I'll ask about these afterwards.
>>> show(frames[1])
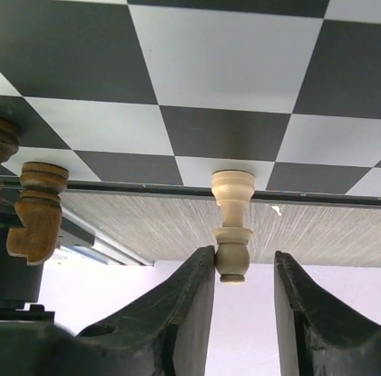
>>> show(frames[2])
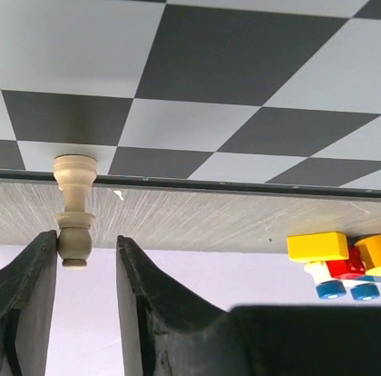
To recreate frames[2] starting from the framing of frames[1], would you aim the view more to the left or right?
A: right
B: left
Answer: A: right
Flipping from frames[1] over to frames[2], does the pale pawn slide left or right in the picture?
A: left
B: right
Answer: A: left
